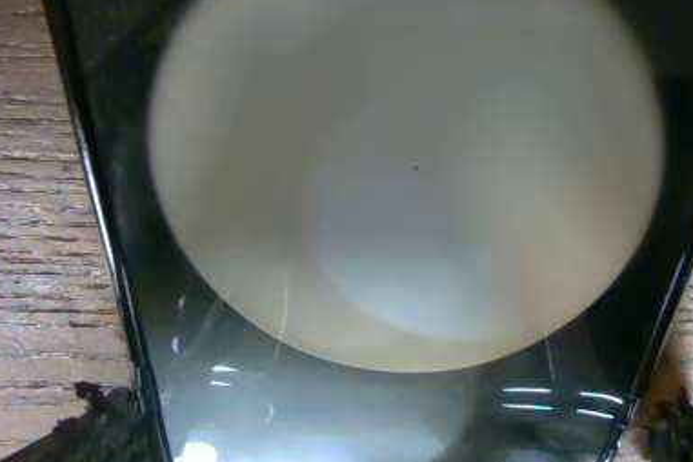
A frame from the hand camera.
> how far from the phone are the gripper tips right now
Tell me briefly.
Around 1.7 cm, I'd say.
